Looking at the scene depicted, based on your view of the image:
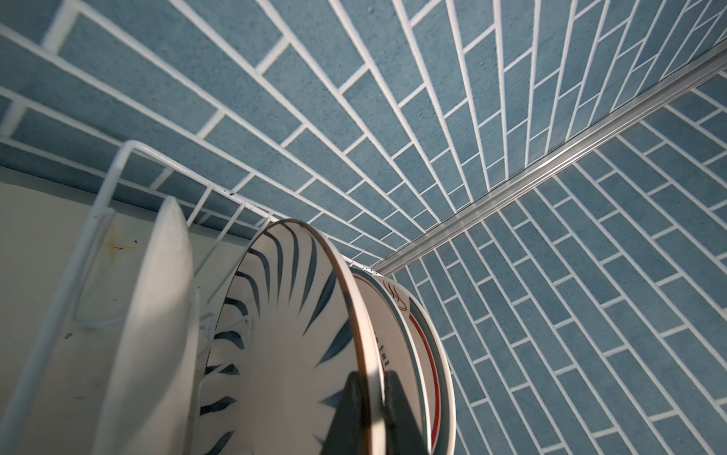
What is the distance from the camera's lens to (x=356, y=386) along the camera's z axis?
0.08 m

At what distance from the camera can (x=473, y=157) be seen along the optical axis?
44.0cm

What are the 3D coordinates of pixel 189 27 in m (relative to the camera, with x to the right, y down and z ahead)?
(-0.127, -0.139, 0.180)

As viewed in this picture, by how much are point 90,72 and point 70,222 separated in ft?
0.36

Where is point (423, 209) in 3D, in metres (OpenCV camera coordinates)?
(0.110, -0.054, 0.524)

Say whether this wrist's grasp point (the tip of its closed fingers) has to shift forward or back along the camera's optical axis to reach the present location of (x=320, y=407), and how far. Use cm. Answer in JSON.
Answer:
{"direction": "forward", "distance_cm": 2.8}

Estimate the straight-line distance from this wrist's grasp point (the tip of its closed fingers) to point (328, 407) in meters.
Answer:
0.04

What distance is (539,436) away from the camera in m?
0.46

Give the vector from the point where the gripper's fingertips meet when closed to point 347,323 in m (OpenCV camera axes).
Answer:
(-0.009, -0.015, 0.018)

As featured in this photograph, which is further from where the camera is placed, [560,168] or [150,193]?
[560,168]

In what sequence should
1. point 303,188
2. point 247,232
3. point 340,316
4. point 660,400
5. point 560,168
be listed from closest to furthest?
1. point 340,316
2. point 303,188
3. point 247,232
4. point 660,400
5. point 560,168

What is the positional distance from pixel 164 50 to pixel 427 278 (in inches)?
22.40

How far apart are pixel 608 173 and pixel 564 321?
0.940ft

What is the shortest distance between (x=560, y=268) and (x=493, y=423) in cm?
30.9

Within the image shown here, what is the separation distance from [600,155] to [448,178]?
0.33 metres

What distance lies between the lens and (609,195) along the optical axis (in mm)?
493

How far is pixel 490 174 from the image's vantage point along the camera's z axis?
0.51 meters

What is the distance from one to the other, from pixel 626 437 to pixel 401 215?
1.616ft

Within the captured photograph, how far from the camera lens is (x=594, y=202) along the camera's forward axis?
0.50 metres

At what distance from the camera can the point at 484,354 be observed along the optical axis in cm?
52.7

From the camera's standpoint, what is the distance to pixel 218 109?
0.23m

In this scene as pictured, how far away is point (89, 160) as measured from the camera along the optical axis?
22.4 cm

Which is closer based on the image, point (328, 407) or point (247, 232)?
point (328, 407)

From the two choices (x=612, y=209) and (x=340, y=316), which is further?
(x=612, y=209)

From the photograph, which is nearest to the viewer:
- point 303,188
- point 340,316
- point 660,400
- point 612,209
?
point 340,316

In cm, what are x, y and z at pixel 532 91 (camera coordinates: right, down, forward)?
(23.0, -19.5, 36.3)

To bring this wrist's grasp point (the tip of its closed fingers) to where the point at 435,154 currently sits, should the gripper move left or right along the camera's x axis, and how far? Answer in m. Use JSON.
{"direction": "right", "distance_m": 0.103}
